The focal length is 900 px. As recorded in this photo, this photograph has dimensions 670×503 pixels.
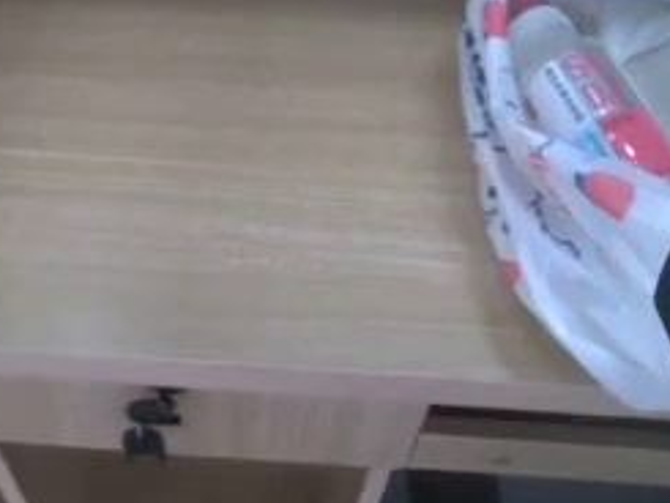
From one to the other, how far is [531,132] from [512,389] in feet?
0.41

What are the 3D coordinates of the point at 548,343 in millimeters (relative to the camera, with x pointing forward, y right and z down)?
(472, 106, 47)

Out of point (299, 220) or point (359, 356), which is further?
point (299, 220)

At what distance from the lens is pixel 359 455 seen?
56.0 centimetres

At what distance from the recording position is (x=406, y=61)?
0.59m

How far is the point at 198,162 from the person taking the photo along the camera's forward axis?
0.52 m

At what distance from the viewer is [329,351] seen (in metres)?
0.45

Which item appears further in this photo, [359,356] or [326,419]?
[326,419]

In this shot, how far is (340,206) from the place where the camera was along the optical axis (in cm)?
51.0

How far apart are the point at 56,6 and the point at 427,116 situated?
0.25 metres

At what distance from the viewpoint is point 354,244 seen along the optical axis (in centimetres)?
49.5

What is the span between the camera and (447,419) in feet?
1.78

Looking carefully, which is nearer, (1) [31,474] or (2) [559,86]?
(2) [559,86]

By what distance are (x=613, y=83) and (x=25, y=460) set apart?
0.48 m

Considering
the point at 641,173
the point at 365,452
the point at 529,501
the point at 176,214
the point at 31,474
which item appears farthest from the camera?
the point at 529,501

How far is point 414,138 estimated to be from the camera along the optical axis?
0.55m

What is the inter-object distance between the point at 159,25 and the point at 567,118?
0.26 metres

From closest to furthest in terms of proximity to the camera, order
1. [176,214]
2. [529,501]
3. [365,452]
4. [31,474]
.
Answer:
[176,214] → [365,452] → [31,474] → [529,501]

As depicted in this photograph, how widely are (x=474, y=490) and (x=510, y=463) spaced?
0.66 meters

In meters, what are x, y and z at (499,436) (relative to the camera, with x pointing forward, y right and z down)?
(0.540, 0.095, 0.109)

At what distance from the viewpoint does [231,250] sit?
481mm

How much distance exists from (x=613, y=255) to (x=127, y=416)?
27.0 cm

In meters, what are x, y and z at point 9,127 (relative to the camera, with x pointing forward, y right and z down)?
(0.516, -0.191, -0.073)
